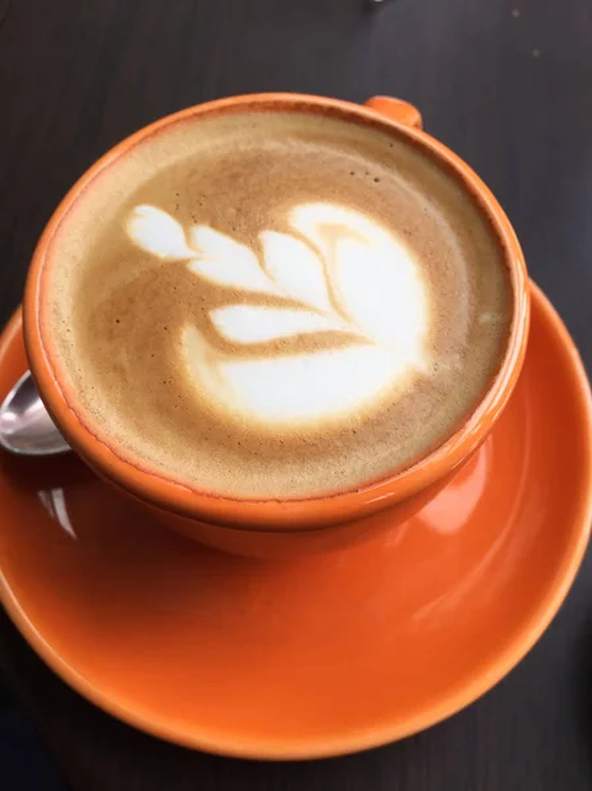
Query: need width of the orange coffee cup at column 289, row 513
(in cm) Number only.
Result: 9.0
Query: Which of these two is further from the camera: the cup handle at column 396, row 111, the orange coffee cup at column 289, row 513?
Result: cup handle
